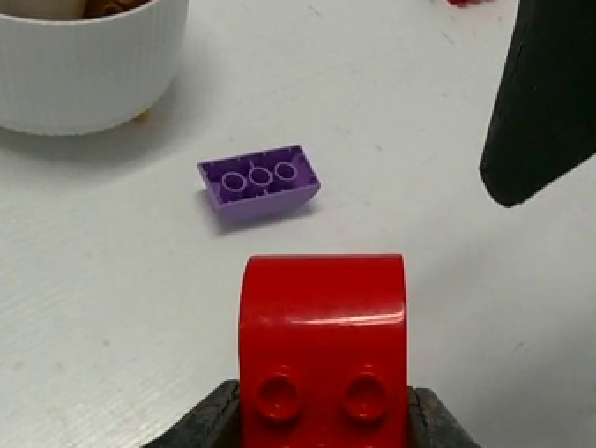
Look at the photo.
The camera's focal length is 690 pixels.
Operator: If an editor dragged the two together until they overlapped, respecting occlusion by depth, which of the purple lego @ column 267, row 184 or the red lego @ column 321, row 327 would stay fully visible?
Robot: the red lego
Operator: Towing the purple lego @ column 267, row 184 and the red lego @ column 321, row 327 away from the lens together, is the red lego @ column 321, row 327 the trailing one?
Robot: yes
